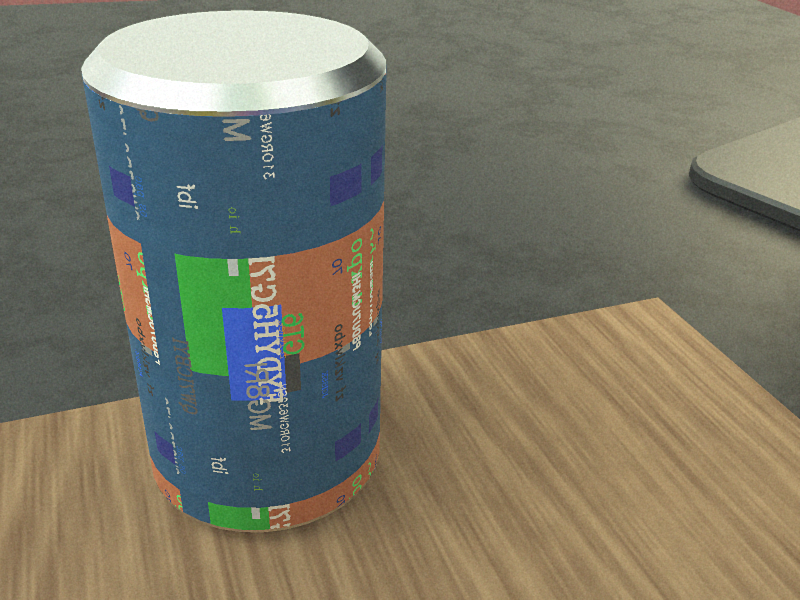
- Looking at this photo, what's the depth of the spot at column 761, row 392? Tell me briefly.
- 28.1cm or so.
- Please tell me the depth of the can at pixel column 248, row 254 as seen from the camera. Tell me briefly.
- Looks like 17.4cm.
- closer one? the spot at column 371, row 506 / the spot at column 234, row 400
Tell me briefly.
- It's the spot at column 234, row 400.
- Not the pixel distance, the real one: how far is the can at pixel column 248, row 254 from the spot at column 234, row 400? Tell me briefly.
- It comes to 3.9cm.
- What's the as-the-crow-flies distance from the spot at column 109, row 180 to the spot at column 382, row 170? Tell me briefly.
- Straight line: 6.0cm.
- At what distance from the camera does the spot at column 109, row 180 appear? Tell me briefly.
- The camera is 17.8cm from the spot at column 109, row 180.
